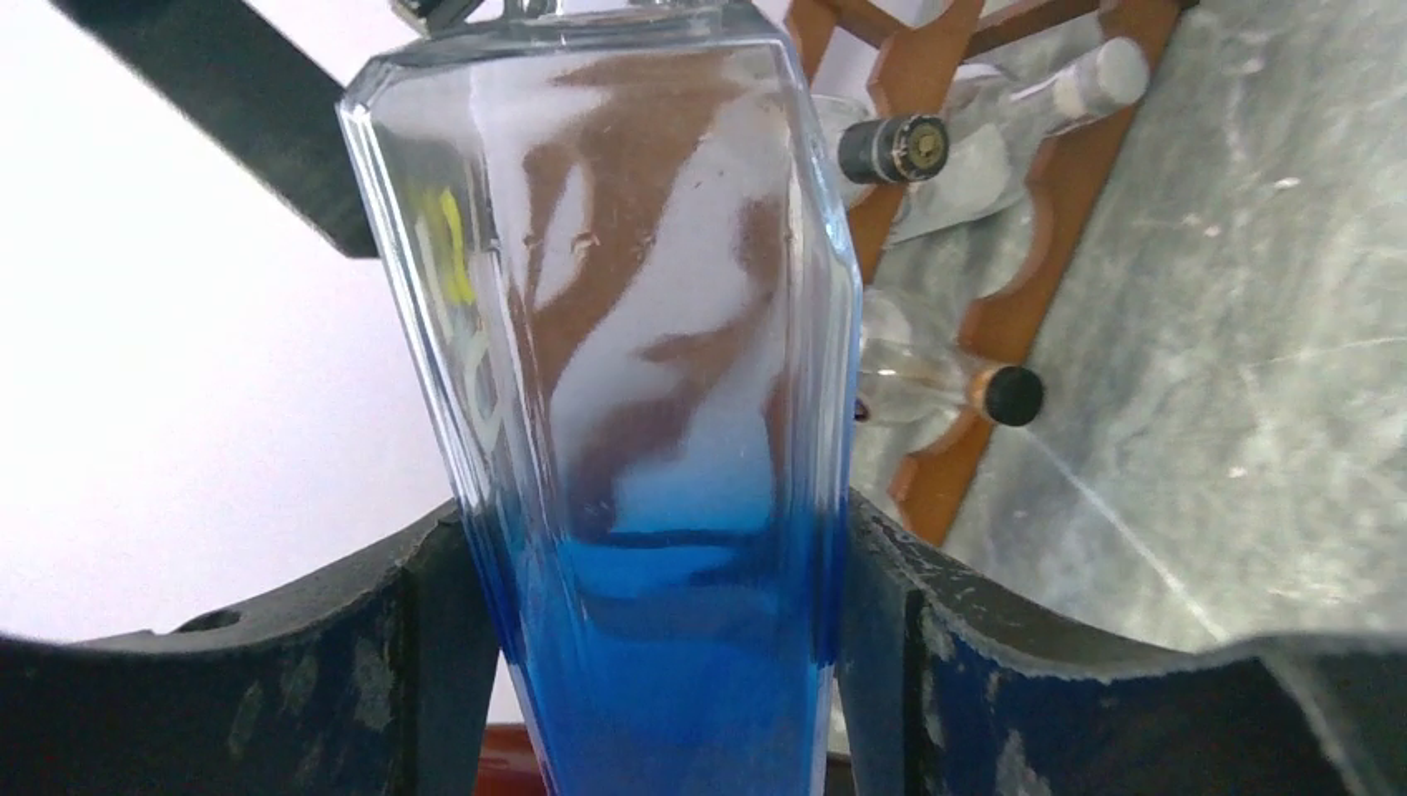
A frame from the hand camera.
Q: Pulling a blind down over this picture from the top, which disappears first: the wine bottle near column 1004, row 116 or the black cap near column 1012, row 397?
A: the wine bottle
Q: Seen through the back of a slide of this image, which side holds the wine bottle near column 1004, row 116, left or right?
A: left
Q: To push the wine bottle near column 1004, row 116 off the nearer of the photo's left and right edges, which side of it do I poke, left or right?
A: left
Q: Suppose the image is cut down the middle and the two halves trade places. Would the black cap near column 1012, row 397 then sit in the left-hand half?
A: yes
